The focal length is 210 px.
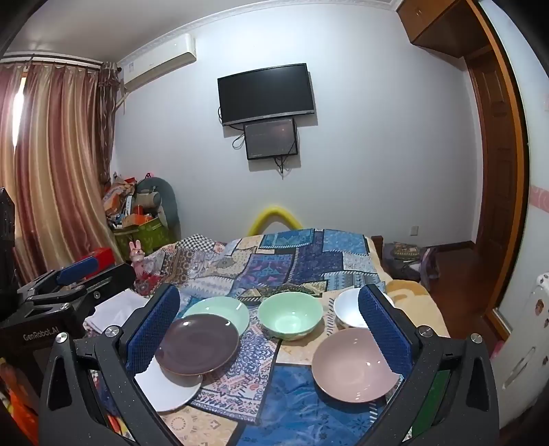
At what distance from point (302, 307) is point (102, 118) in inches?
95.13

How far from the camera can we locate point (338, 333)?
343 mm

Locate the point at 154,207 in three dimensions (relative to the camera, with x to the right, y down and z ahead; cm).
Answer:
(-100.0, -18.7, 166.5)

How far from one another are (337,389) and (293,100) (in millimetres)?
1638

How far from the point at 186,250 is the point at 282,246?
0.552 metres

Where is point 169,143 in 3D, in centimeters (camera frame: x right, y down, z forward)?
(-91.0, -77.3, 168.4)

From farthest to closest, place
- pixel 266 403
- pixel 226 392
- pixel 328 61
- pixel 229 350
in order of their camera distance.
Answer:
pixel 328 61 > pixel 229 350 > pixel 226 392 > pixel 266 403

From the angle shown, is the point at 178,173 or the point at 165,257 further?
the point at 178,173

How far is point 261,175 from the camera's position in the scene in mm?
1658

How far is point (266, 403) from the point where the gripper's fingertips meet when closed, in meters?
0.288

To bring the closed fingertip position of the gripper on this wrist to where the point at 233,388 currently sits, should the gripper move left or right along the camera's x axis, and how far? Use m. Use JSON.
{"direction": "left", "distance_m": 0.064}

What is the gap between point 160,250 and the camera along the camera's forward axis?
3.580ft

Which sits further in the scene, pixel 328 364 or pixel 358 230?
pixel 358 230

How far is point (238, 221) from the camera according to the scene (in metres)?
1.810

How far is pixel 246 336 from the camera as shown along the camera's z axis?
431mm

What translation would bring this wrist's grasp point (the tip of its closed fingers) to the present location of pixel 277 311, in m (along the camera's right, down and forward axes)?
(0.019, 0.163, 0.354)

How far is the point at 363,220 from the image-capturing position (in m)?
1.641

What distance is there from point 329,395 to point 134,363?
0.289 meters

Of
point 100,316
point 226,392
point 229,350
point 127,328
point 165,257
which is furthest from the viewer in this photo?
point 165,257

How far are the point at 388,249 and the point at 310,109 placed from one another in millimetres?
1233

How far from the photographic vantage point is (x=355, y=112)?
1368mm

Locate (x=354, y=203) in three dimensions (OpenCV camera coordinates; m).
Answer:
(0.695, -0.200, 1.608)

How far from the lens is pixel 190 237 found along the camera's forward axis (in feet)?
3.868

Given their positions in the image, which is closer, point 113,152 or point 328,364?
point 328,364

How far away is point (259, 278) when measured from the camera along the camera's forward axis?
30.10 inches

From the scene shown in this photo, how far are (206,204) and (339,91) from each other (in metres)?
1.463

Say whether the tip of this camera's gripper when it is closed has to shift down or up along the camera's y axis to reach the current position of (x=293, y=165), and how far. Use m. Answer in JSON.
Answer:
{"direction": "up", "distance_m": 0.526}
